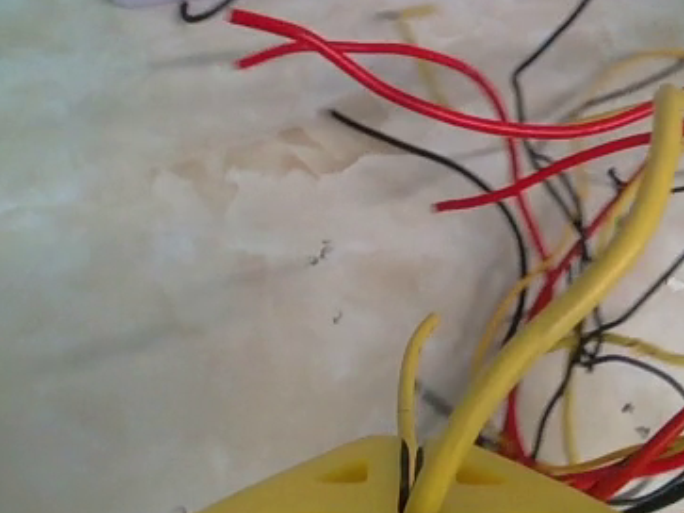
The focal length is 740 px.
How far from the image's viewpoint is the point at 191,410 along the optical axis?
21.3cm

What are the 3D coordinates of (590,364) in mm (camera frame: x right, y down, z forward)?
(81, 35, 237)

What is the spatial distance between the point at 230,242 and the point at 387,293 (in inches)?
2.01

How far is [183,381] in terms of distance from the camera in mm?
216

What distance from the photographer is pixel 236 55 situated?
0.844 feet

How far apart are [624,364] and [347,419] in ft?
0.31

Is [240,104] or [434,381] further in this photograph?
[240,104]

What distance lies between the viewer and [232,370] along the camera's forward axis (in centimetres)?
21.9

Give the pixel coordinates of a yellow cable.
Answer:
(519, 342)

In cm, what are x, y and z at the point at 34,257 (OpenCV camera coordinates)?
(-8.8, 0.0, 22.2)

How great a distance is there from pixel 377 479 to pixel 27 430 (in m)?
0.15

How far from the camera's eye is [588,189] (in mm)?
262

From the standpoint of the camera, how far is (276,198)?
0.24 m

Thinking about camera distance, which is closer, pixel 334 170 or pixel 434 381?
pixel 434 381

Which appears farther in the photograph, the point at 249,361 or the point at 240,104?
the point at 240,104

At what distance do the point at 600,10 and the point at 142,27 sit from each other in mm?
182

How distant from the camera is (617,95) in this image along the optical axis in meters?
0.28

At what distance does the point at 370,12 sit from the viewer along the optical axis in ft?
0.90
